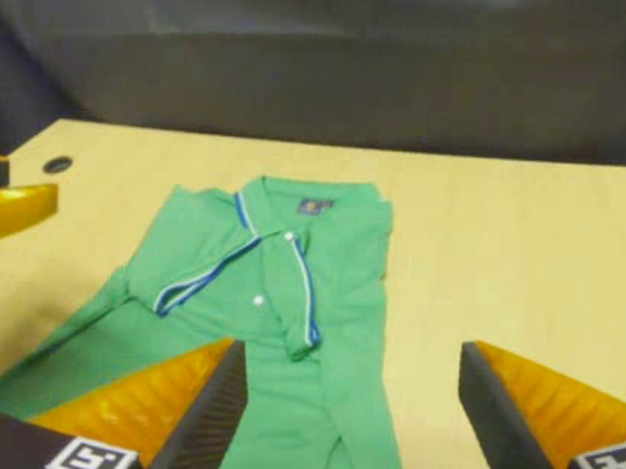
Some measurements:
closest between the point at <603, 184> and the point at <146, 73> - the point at <603, 184>
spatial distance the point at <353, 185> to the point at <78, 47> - 543 millimeters
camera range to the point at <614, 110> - 521 millimeters
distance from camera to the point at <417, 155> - 650 millimeters
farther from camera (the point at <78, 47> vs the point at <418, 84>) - the point at <78, 47>
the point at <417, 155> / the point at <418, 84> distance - 117 millimeters
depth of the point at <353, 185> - 593 millimeters
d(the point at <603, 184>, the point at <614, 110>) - 112 millimeters
